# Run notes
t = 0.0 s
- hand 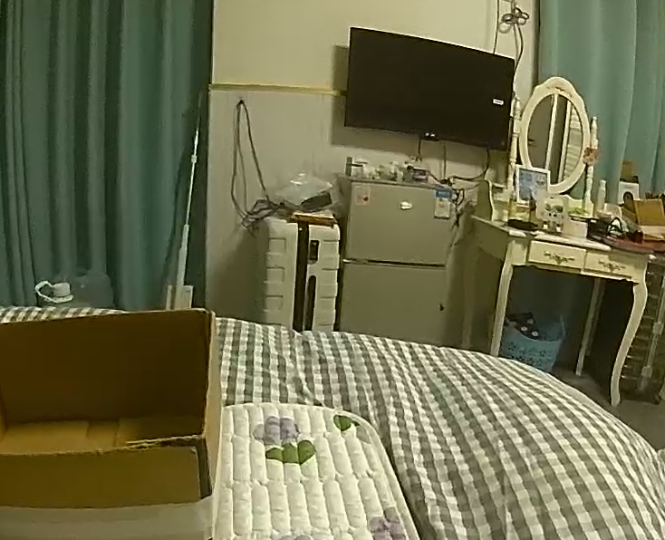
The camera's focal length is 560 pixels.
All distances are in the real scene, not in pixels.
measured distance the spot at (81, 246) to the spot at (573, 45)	2.48 m
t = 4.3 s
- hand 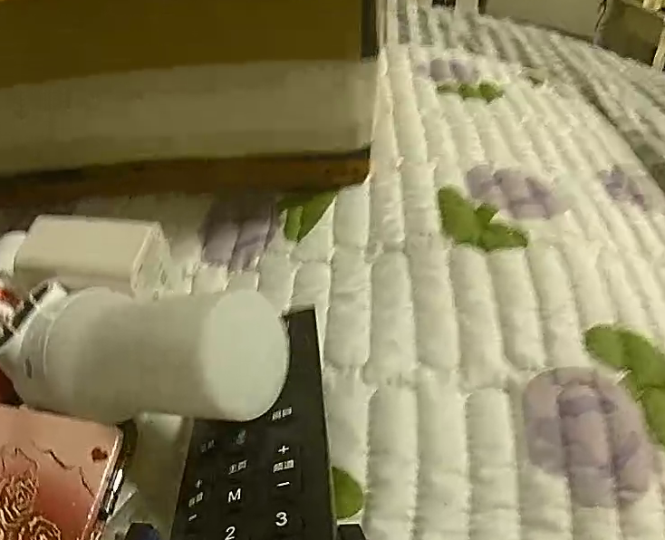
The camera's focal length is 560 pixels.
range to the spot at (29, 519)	0.12 m
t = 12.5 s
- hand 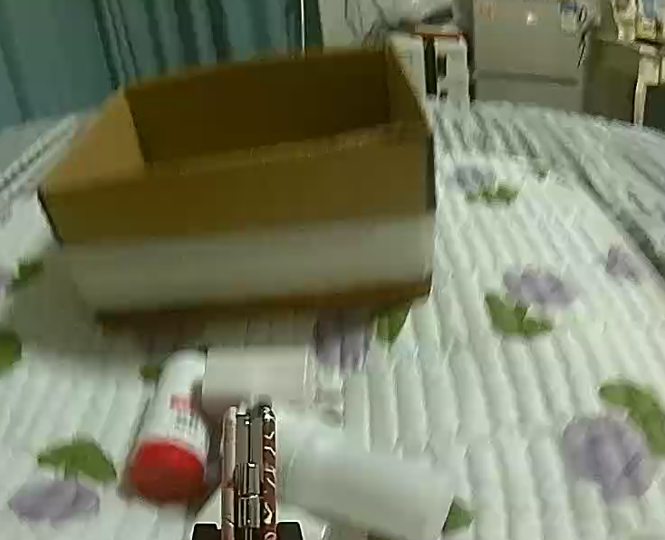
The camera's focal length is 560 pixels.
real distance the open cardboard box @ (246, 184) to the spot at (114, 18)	2.32 m
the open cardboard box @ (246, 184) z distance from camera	0.28 m
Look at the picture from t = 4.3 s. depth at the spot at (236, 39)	0.20 m
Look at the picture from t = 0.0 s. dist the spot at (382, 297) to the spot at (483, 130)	0.91 m
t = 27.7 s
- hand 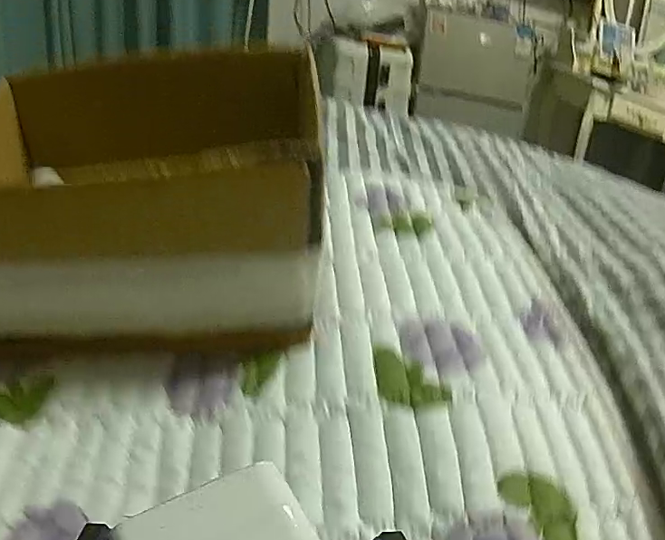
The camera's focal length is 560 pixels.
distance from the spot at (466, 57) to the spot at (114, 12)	1.41 m
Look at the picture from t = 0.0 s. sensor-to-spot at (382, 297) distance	2.16 m
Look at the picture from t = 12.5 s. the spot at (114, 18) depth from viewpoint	2.15 m
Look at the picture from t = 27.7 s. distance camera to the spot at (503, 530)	0.20 m
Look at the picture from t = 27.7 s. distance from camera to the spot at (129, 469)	0.23 m
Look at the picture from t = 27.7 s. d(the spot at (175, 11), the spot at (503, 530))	2.34 m
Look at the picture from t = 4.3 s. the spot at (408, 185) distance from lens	0.26 m
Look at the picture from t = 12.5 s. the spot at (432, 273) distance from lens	0.34 m
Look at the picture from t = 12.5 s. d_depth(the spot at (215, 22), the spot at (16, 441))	1.97 m
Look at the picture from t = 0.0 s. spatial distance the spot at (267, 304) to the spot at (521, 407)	1.59 m
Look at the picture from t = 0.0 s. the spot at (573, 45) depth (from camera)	2.35 m
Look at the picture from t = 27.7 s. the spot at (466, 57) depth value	1.84 m
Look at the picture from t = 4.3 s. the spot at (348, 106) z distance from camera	0.23 m
